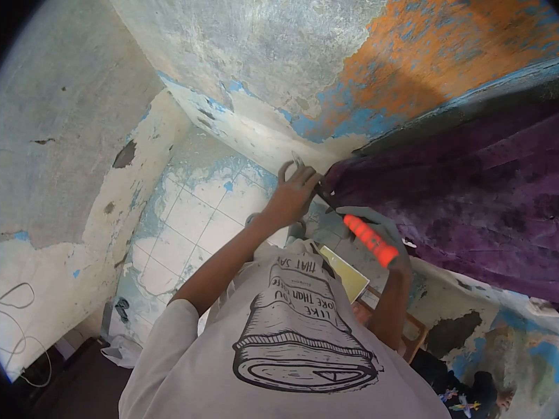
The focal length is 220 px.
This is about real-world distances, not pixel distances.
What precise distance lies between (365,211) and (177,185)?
142.8 centimetres

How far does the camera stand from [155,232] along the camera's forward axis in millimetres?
1419

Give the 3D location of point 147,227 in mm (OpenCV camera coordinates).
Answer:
(-996, 129, 1393)

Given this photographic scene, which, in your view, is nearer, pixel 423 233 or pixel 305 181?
pixel 305 181

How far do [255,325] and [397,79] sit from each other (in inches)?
15.57

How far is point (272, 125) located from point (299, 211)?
392mm

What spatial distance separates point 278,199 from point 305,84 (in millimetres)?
243

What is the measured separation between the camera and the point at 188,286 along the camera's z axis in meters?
0.364

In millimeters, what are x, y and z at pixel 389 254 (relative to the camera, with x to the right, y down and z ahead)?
(153, 63, 270)

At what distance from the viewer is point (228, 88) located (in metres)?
0.572

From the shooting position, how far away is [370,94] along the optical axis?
0.298m

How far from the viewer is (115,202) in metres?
0.995

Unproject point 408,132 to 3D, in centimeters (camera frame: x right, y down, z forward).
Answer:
(22.4, -14.0, 31.4)

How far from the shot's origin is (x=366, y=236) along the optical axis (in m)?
0.308

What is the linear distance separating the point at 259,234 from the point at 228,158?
116.7cm

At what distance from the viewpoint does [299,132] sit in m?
0.609

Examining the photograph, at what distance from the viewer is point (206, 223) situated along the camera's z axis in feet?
4.811

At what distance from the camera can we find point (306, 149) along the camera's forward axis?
71.3 centimetres

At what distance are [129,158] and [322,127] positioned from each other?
39.61 inches
